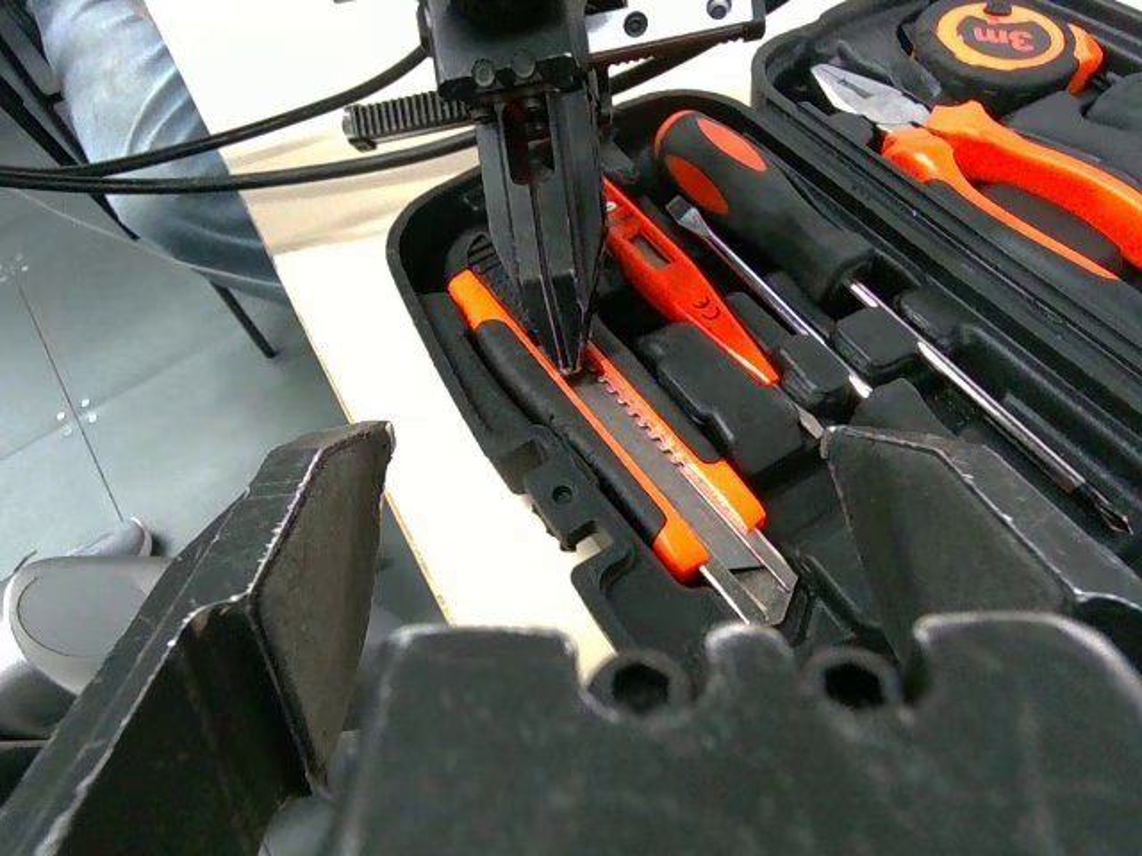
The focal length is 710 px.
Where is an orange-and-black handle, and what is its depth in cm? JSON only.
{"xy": [736, 182], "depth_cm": 23.0}
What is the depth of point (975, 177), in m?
0.236
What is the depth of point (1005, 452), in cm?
18.6
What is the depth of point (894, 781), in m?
0.041
